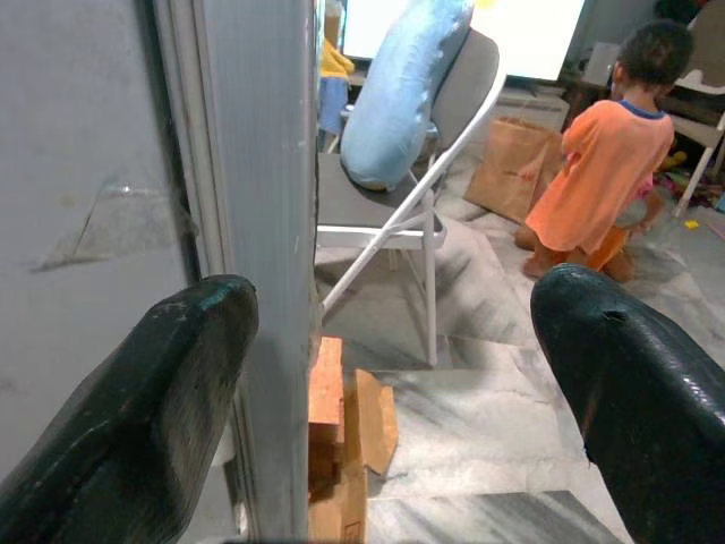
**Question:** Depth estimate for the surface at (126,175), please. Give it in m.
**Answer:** 0.119 m.

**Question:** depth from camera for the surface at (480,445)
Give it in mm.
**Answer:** I'd say 1005 mm.

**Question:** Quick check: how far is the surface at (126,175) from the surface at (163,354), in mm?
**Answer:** Roughly 73 mm.

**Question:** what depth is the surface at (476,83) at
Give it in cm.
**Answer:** I'd say 82.6 cm.

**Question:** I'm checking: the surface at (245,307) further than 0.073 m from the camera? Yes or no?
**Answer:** Yes

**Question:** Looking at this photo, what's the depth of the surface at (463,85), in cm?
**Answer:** Somewhere near 85.8 cm.

